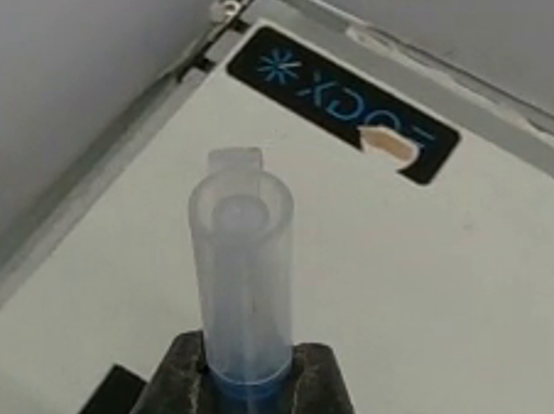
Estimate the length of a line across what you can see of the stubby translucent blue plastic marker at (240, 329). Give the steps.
Actual size ≈ 1.1 cm
Edges: (204, 329), (290, 329)
Size in the image = 290 − 204 = 86 px
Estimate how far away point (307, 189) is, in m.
0.42
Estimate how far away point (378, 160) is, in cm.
43.3
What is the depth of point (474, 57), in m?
0.47
